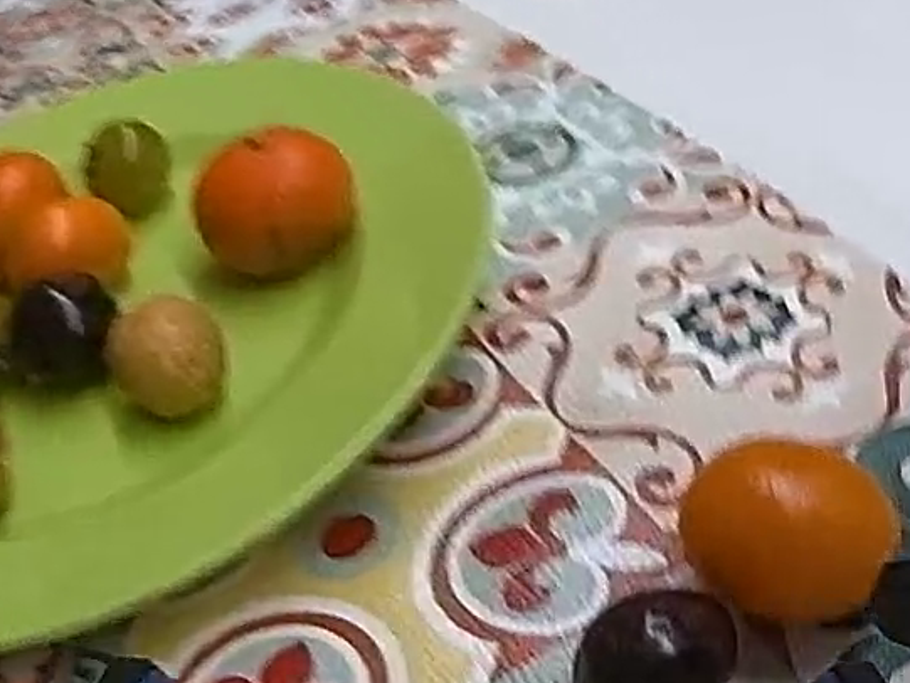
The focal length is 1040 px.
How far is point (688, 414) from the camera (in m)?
0.215
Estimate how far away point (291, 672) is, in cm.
18.5
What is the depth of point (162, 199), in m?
0.292
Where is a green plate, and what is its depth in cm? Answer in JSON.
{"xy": [132, 510], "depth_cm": 20.1}
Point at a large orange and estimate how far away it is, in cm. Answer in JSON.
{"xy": [786, 525], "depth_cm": 16.2}
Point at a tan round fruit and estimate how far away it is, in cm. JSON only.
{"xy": [169, 359], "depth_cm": 21.4}
